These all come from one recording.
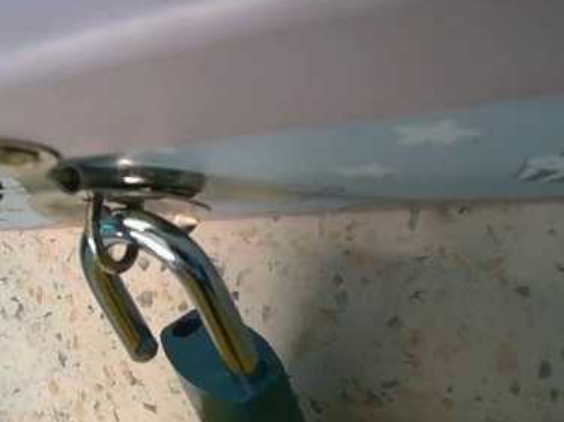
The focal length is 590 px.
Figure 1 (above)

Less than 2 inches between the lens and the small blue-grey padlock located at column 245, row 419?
no
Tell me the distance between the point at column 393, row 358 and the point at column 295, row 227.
~1.1 inches
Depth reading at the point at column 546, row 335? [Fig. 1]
It's roughly 3.3 inches from the lens.
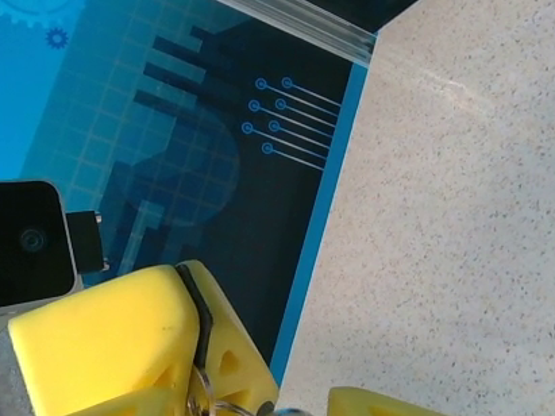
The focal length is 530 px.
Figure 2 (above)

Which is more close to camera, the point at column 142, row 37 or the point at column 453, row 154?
The point at column 453, row 154, by the look of it.
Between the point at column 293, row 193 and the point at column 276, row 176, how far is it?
The distance is about 1.5 inches.
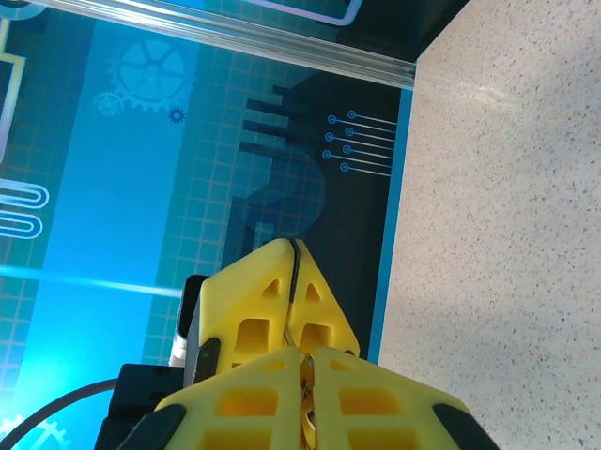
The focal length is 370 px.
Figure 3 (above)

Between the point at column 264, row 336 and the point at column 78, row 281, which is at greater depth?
The point at column 78, row 281 is further.
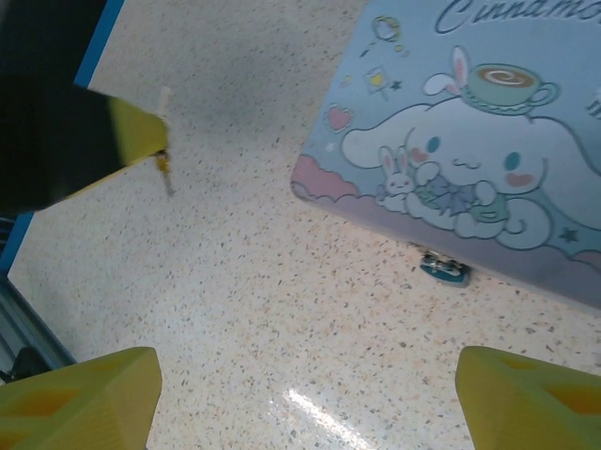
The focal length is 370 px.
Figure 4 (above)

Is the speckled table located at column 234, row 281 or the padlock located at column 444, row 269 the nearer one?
The padlock, it seems.
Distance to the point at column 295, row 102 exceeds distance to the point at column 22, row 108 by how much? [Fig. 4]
Depth difference is 6.4 inches.
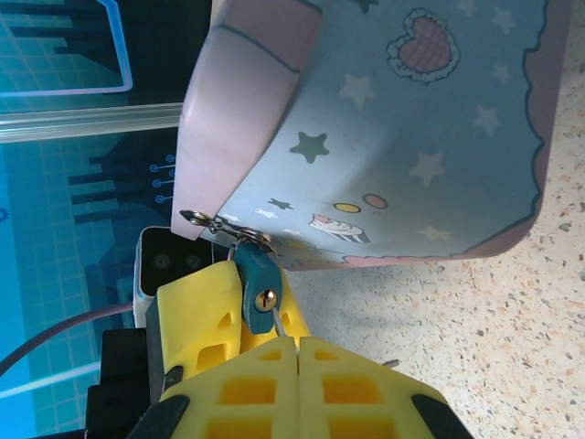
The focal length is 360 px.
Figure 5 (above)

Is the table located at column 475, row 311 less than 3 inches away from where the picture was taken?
no
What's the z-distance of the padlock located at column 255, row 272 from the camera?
Looks like 4.6 inches.
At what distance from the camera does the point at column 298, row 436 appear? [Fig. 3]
The camera is 2.2 inches from the point at column 298, row 436.
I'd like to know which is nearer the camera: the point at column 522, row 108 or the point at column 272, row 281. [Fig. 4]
The point at column 522, row 108.
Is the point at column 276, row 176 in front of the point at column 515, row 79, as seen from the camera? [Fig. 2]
no
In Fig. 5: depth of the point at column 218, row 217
Close to 4.6 inches.
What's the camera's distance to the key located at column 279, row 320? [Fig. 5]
The depth is 4.9 inches.
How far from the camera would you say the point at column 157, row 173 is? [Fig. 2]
It's 29.3 inches away.
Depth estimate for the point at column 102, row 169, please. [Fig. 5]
Estimated at 30.1 inches.
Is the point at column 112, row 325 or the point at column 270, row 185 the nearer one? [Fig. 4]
The point at column 270, row 185 sits closer.
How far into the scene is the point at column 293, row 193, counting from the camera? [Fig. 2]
About 32.2 inches.
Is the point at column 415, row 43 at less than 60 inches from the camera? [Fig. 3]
yes
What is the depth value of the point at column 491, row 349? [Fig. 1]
Depth: 3.4 inches.
